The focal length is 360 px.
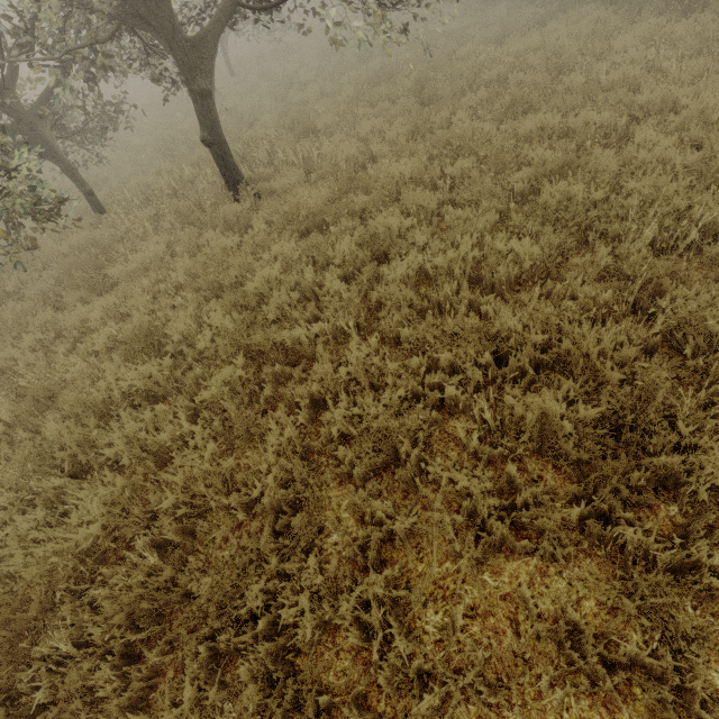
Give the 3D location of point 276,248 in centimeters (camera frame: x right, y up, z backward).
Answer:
(-124, 167, -541)

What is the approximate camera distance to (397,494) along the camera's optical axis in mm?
2977

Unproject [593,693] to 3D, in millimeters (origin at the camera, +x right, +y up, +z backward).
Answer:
(1336, -1907, -2051)

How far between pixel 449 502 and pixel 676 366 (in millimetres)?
2366

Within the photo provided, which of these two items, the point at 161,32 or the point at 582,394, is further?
the point at 161,32

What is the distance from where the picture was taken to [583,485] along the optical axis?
2.57 metres

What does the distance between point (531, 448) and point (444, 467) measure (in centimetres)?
75

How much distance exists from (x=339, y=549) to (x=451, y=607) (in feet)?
2.99

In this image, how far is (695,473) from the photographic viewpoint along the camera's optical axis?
92.5 inches

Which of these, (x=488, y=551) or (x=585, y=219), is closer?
(x=488, y=551)

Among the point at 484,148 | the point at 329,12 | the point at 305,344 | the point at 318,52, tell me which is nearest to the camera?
the point at 305,344

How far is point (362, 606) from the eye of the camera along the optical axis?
245 centimetres

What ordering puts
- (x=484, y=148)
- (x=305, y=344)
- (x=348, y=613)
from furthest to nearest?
1. (x=484, y=148)
2. (x=305, y=344)
3. (x=348, y=613)

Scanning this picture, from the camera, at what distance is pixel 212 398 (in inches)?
152

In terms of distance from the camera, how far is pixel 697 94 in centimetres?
496

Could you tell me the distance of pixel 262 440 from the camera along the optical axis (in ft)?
12.5

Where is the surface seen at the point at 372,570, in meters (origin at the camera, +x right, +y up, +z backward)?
(0.09, -1.41, -2.41)

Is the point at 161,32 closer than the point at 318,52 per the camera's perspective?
Yes

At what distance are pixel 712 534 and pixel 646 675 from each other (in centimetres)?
91

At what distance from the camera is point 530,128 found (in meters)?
5.91

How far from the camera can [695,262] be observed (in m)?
3.82

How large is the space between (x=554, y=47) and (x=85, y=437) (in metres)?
12.1
